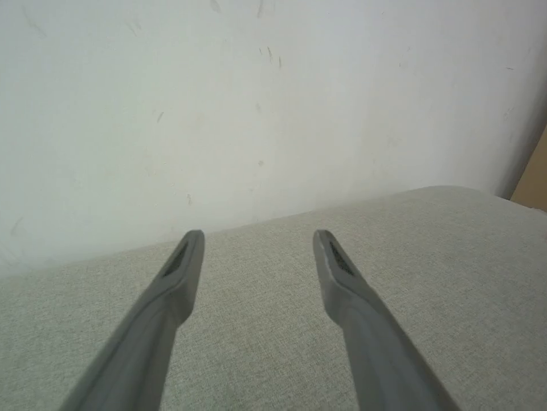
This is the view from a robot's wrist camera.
Input: Which lies at a shorter distance from the camera: point 282,183 or point 46,125?
Output: Point 46,125 is nearer.
Input: Identify the one closer to the camera: point 439,31 or point 84,153.
Output: Point 84,153 is closer.
Input: 25 cm: is point 18,194 farther than that from the camera?
Output: Yes
Input: Point 46,125 is how far from point 282,183 in centimetres?
Output: That's roughly 36 cm.
